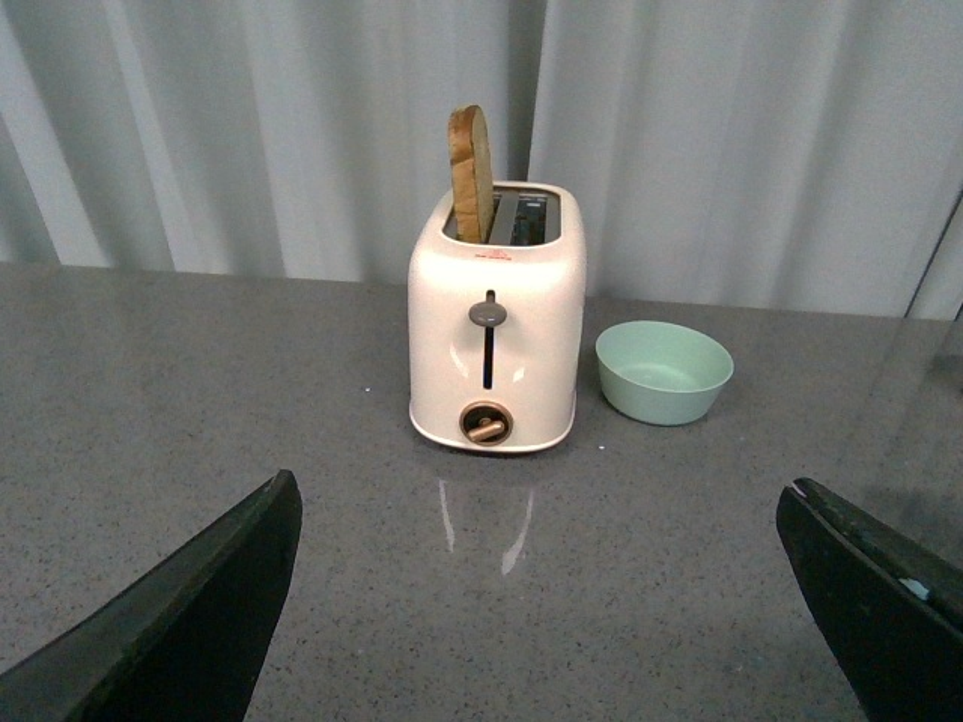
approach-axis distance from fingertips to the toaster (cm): 29
